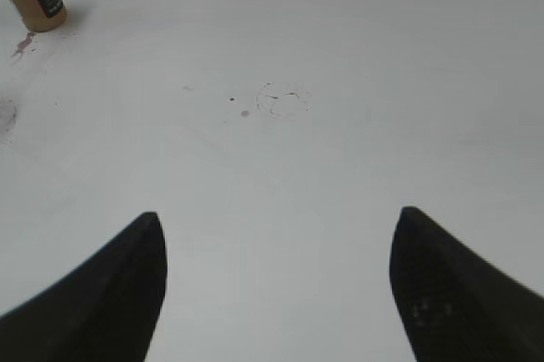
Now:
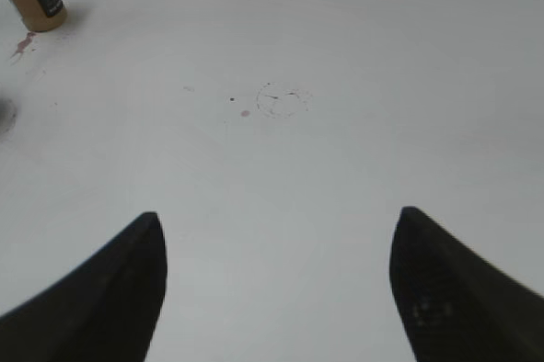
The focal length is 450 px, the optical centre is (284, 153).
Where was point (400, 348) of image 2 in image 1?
[400, 348]
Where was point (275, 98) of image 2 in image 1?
[275, 98]
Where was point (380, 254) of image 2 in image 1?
[380, 255]
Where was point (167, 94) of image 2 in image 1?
[167, 94]
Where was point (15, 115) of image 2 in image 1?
[15, 115]
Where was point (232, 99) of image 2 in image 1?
[232, 99]
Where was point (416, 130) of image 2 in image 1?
[416, 130]
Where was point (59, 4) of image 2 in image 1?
[59, 4]
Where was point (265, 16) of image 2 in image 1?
[265, 16]
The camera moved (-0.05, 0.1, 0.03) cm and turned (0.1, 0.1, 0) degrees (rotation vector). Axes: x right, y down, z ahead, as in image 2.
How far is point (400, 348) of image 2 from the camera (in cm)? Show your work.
Match in image 1: (400, 348)
Lens distortion: small
Corrected for the turn = (400, 348) rotated by (-0.1, -0.1, 0) degrees = (399, 349)
Parallax in x = 399 − 400 = -1 px, too small to triangulate
Depth ≈ 31.2 cm
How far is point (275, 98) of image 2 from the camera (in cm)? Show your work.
Match in image 1: (275, 98)
Lens distortion: small
Corrected for the turn = (275, 98) rotated by (-0.1, -0.1, 0) degrees = (274, 99)
Parallax in x = 274 − 275 = -1 px, too small to triangulate
Depth ≈ 45.0 cm
